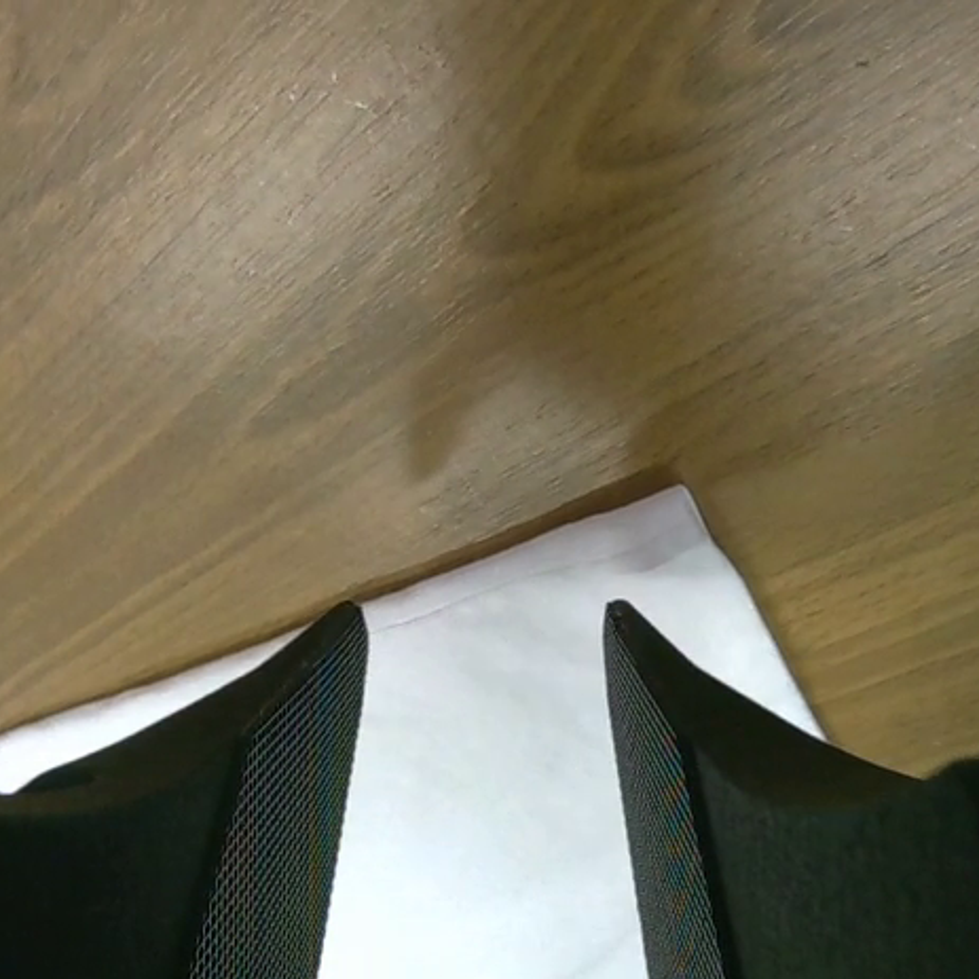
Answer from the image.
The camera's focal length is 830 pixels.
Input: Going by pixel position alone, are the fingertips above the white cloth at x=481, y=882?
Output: yep
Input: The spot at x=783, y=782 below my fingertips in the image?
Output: yep
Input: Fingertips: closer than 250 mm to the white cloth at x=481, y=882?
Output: yep
